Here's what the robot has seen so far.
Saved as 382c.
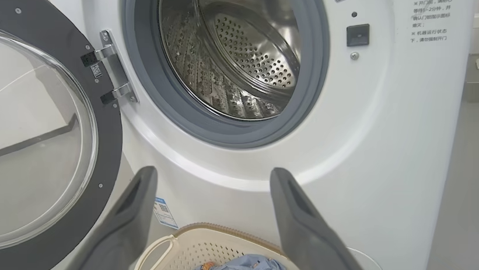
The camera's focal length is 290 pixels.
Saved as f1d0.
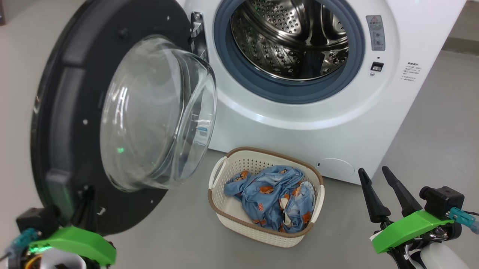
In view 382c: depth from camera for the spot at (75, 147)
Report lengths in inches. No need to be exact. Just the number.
18
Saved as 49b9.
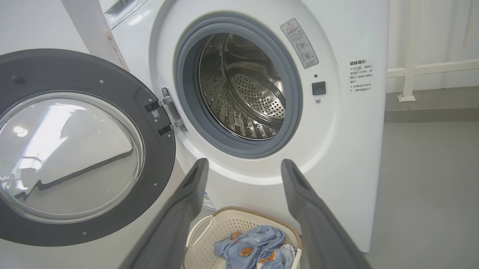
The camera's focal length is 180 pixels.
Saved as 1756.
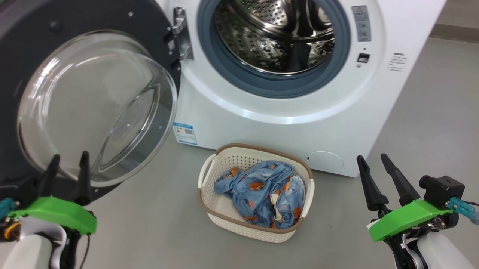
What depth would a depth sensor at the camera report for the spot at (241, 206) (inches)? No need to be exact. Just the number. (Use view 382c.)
21
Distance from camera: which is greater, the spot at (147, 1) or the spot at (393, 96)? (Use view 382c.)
spot at (147, 1)
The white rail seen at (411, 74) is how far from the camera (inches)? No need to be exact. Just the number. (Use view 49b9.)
32
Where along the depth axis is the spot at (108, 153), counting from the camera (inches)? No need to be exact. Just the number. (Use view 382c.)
19
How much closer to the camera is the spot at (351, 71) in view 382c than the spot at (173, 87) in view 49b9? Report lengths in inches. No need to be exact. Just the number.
6
